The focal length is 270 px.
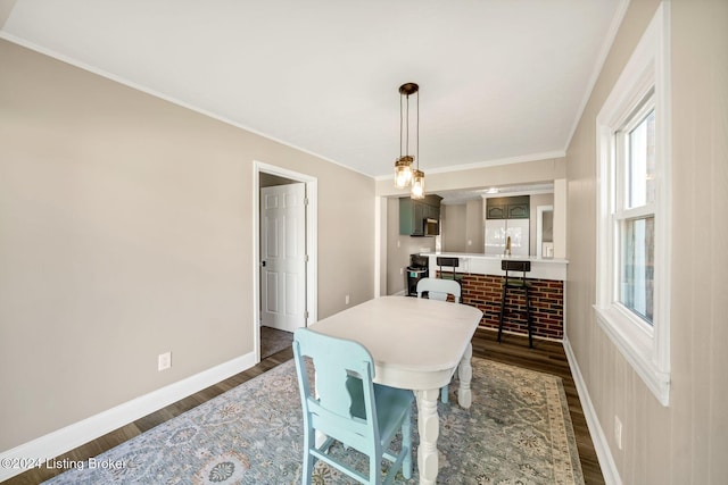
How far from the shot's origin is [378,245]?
4641mm

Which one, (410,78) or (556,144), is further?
(556,144)

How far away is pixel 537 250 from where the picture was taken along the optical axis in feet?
19.9

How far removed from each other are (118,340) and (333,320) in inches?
57.5

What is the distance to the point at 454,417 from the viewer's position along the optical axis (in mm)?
1948

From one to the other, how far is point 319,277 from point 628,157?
3014 mm

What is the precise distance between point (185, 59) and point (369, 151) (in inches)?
81.2

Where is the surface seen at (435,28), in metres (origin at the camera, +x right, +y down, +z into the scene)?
(0.36, -1.08, 1.38)

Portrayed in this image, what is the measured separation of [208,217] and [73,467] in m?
1.70

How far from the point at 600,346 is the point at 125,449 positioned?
2963mm

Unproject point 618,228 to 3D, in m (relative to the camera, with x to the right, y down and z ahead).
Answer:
(1.45, -0.08, 1.57)

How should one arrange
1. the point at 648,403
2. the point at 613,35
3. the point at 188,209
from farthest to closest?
the point at 188,209 → the point at 613,35 → the point at 648,403

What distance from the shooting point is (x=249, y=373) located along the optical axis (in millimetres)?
2592

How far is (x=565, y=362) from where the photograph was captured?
2.80 meters

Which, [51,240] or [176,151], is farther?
[176,151]

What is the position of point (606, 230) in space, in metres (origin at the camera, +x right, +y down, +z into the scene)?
(1.43, -0.07, 1.61)

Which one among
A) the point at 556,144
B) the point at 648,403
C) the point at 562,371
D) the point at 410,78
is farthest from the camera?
the point at 556,144

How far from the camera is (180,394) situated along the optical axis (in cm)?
216

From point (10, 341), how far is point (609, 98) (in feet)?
11.3

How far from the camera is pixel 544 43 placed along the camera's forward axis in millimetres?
1486

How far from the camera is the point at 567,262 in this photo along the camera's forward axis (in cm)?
309

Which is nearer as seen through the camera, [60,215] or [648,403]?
[648,403]

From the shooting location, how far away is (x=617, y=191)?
160 centimetres
